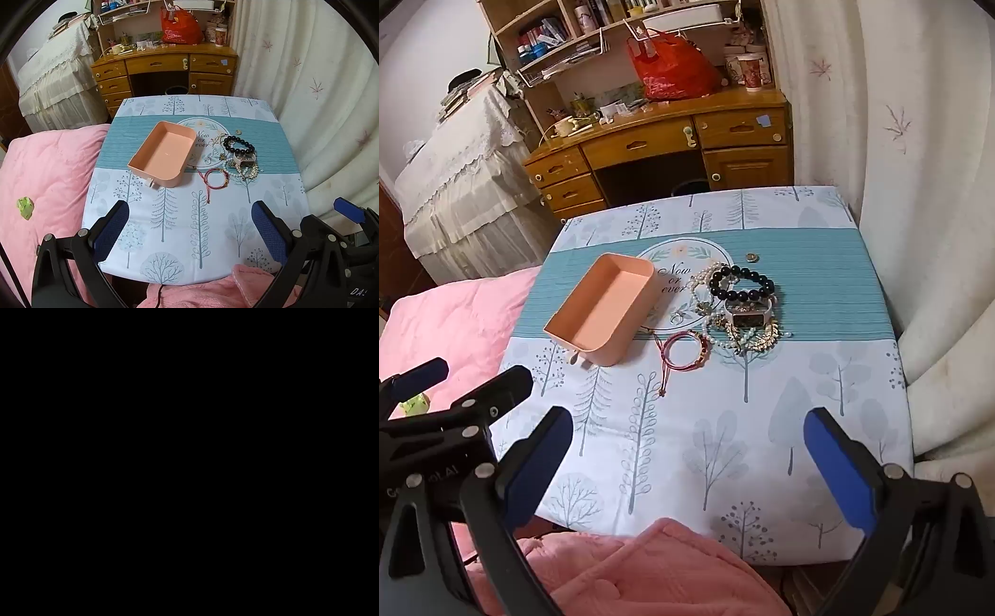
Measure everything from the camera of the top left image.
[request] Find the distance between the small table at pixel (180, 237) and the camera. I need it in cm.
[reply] 29.8 centimeters.
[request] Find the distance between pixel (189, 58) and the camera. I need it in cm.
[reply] 85.3 centimeters.
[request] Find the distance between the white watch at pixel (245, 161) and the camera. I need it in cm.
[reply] 36.9 centimeters.
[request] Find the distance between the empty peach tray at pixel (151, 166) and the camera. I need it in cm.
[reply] 39.5 centimeters.
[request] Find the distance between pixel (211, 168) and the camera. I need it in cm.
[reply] 39.0 centimeters.
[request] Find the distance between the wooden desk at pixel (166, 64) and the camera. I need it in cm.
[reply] 89.5 centimeters.
